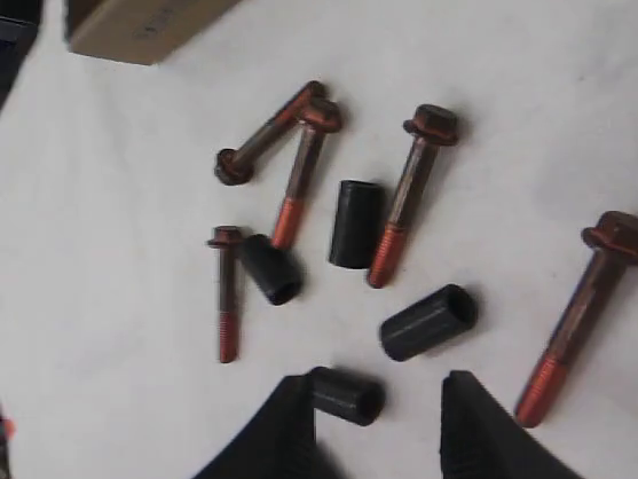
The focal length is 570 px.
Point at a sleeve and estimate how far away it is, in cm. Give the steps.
Position in the image: (346, 395)
Edge pixels: (313, 383), (384, 407)
Apparent span = sqrt((384 - 313)^2 + (407 - 383)^2) = 75 px
Actual span ≈ 3.4 cm
Depth = focal length * actual span / apparent span = 570 * 3.4 / 75 = 25.8 cm
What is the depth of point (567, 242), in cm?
18.7
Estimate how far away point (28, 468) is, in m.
0.593
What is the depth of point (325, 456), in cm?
27.0
